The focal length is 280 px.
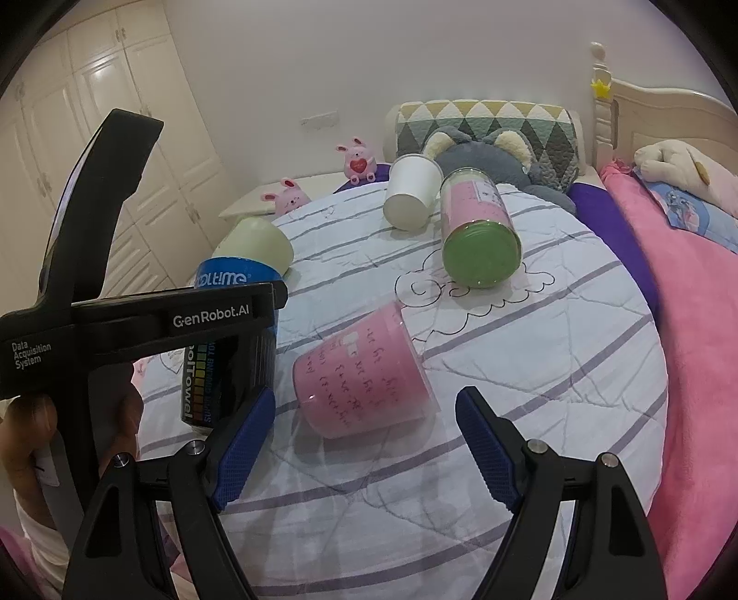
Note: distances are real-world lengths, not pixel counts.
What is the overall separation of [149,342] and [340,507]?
0.421 ft

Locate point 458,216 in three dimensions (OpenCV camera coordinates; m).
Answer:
(0.073, -0.077, 0.203)

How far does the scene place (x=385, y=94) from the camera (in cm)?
94.1

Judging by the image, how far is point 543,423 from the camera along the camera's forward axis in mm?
134

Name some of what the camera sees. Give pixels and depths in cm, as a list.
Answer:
- striped bed sheet (531, 369): 16.2 cm
- pink cup (364, 374): 13.5 cm

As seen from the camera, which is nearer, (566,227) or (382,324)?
(382,324)

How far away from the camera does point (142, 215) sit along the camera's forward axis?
1.283 m

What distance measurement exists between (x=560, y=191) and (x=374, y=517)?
3.196 ft

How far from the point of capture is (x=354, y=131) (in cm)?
114.9

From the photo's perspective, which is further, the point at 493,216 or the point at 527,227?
the point at 527,227

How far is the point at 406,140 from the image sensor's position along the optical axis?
0.891 metres

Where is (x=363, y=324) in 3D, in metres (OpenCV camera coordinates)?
(-0.001, 0.004, 0.151)

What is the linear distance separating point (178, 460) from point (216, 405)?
0.277 feet

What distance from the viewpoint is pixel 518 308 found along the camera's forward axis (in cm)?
20.0

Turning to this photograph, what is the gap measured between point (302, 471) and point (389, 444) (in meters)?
0.056

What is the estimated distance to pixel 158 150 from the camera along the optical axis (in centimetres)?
121.3

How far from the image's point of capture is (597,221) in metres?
0.480

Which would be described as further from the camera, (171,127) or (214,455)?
(171,127)
